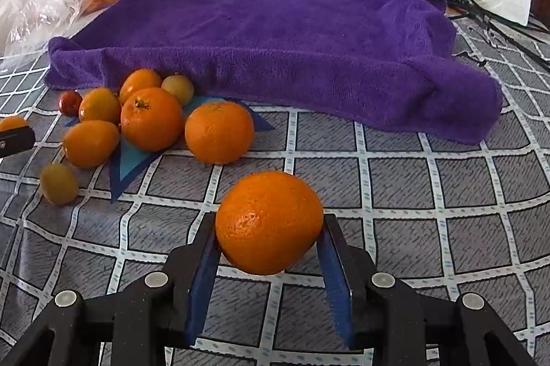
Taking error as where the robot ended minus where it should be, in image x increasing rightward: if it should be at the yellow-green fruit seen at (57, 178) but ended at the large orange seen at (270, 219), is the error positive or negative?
positive

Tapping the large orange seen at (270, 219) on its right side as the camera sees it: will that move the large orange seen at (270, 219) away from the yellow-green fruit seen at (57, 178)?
no

